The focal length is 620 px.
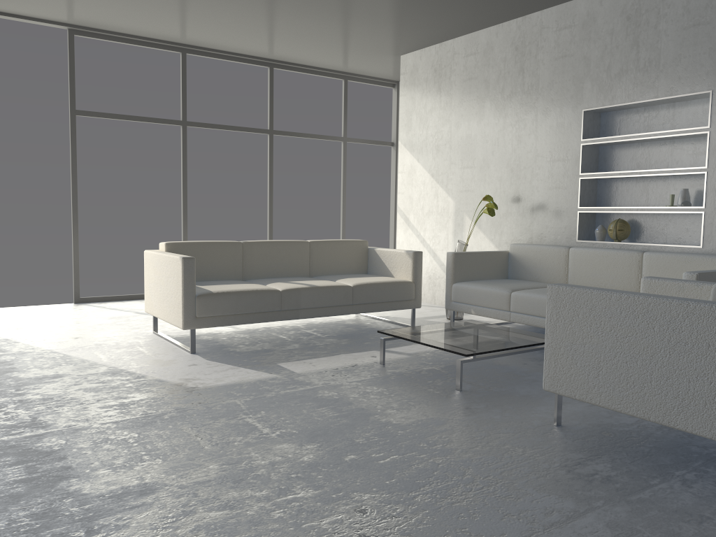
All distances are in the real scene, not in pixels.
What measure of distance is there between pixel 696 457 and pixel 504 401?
847 mm

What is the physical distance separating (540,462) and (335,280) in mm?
2635

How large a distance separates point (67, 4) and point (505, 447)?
479 centimetres

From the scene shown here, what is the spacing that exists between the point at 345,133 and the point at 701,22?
408cm

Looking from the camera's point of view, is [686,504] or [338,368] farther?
[338,368]

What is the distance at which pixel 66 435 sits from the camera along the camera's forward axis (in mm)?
2363

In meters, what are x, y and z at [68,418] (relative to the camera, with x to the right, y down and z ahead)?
(-1.20, 0.62, 2.56)

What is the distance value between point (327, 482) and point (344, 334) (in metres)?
2.48

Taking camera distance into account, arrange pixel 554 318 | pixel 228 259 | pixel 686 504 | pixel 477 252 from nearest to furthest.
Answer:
pixel 686 504, pixel 554 318, pixel 228 259, pixel 477 252

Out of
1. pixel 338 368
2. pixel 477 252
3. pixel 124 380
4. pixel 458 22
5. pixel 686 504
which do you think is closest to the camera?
pixel 686 504

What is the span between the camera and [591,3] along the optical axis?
4.54m

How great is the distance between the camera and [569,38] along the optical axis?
4.71m

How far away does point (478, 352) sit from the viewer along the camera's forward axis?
3.06 metres

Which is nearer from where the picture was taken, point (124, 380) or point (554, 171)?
point (124, 380)

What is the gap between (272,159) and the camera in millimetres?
6756

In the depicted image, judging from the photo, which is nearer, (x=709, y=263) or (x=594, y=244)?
(x=709, y=263)

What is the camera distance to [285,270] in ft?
15.6

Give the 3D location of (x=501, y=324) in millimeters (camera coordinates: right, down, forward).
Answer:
(1155, 453, 4985)

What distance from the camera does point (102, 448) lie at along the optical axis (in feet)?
7.36

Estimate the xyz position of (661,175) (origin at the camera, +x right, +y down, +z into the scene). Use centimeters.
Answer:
(211, -64, 431)

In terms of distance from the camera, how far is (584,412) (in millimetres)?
2759

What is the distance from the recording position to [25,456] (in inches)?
85.1

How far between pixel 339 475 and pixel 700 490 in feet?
3.79
